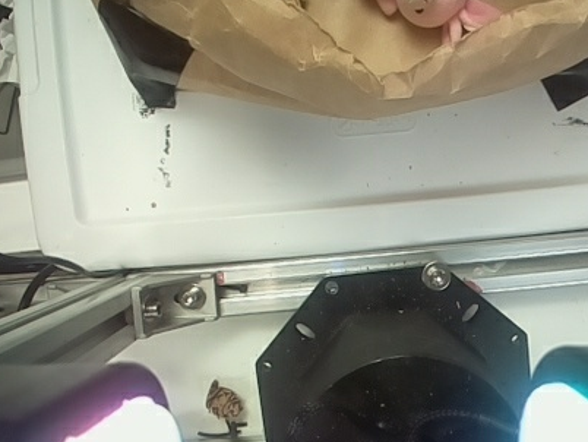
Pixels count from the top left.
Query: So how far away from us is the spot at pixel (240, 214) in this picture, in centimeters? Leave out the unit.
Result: 27.7
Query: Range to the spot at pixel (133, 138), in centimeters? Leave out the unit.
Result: 28.3
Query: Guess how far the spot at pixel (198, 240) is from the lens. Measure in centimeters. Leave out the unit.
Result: 27.7
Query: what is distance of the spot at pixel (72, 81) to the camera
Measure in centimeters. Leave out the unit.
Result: 28.8
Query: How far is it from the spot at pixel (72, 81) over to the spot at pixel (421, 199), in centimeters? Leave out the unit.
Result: 21.5
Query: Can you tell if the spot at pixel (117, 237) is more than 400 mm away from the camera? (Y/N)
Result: N.
